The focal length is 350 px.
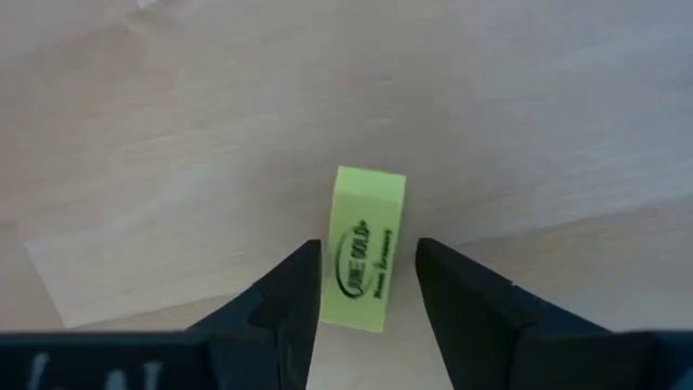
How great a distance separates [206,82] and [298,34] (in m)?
0.03

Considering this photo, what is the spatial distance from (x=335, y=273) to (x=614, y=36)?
0.314 ft

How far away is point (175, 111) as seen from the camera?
0.11 metres

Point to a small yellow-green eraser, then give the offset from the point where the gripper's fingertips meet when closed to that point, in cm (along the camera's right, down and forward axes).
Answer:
[366, 249], offset (-0.4, -0.3, -0.7)

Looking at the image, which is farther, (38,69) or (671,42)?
(38,69)

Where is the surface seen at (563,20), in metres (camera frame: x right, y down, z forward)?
(0.055, -0.044, 0.087)

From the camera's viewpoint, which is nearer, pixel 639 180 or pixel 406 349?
pixel 639 180

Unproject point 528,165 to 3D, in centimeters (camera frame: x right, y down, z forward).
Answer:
(5.1, -0.9, 9.7)

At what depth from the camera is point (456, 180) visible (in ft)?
0.33

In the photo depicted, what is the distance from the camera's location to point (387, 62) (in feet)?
0.31

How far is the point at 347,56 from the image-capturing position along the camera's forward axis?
0.10 metres

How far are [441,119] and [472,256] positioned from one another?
0.04 meters

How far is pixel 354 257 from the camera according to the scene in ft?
0.34

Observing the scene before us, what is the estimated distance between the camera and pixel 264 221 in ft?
0.36

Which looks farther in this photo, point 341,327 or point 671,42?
point 341,327

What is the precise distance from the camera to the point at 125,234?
0.12 metres

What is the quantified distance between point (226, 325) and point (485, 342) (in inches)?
2.01

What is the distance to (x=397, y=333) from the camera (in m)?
0.11
